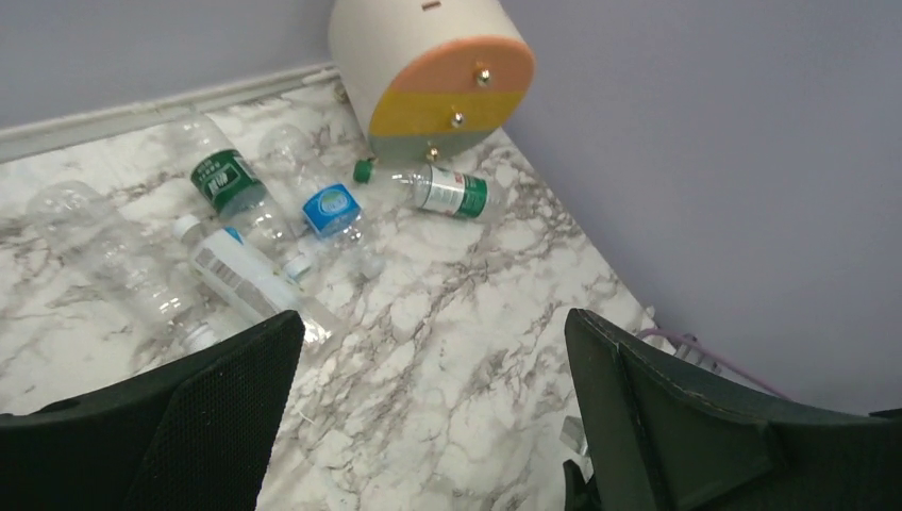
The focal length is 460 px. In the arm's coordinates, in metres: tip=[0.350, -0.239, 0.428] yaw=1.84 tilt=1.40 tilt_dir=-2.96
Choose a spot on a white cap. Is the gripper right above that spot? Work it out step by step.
White cap: pixel (189, 220)
Where the gripper would land: (267, 454)
Offset right in the image ~ -0.125 m
Offset up in the image ~ 0.223 m
Image right, in the arm's axes = (cos(yaw), sin(yaw)) = (cos(1.84), sin(1.84)) = (-0.266, 0.964)
Image up, in the arm's axes = (-sin(yaw), cos(yaw)) = (-0.964, -0.266)
Move = offset right * image right + offset up * image up = -0.125 * (-0.266, 0.964) + 0.223 * (-0.964, -0.266) = (-0.182, -0.180) m
Target = tip + move = (0.350, -0.239) + (-0.182, -0.180) = (0.168, -0.419) m
Distance to move = sqrt((-0.182)**2 + (-0.180)**2) = 0.256 m
Lined up (within 0.02 m)? 0.256 >= 0.02, so no
